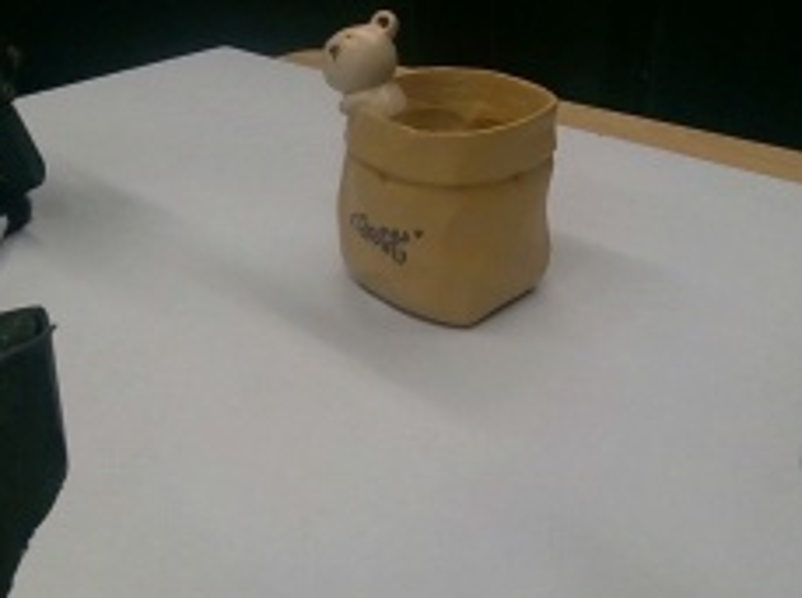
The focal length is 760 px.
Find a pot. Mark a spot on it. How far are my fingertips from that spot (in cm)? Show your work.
Where the fingertips would meet: at (423, 324), depth ≈ 11.2 cm
Pot: at (446, 190), depth ≈ 25.8 cm
Ahead = object depth − fingertip depth = 25.8 − 11.2 = 14.6 cm
Right of the fingertips ≈ 1.9 cm
Down from the fingertips ≈ -3.7 cm
Straight-line distance = √(ahead² + right² + down²) = √(14.6² + 1.9² + (-3.7)²) = 15.2 cm
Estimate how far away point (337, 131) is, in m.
0.49
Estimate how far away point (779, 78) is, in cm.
176.6
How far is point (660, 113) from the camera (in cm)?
163.8
